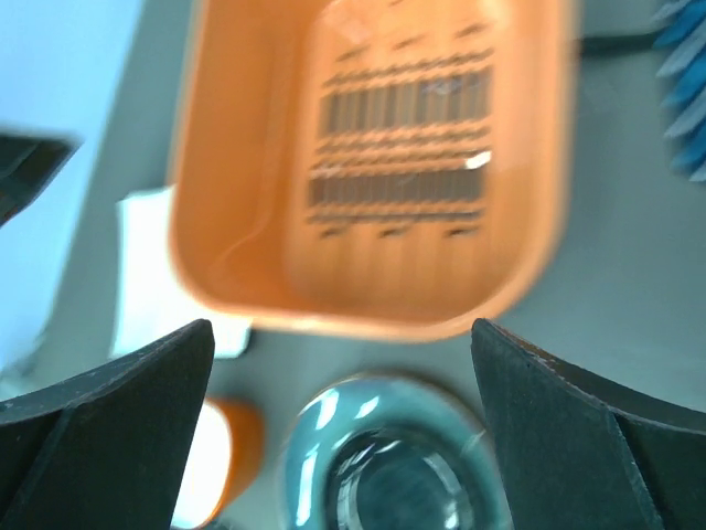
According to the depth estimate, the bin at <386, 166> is 17 in from the camera.
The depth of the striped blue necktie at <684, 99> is 13 in.
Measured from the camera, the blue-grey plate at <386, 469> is 15 in away.
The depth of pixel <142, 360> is 4 in.
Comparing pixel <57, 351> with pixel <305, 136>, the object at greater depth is pixel <57, 351>.
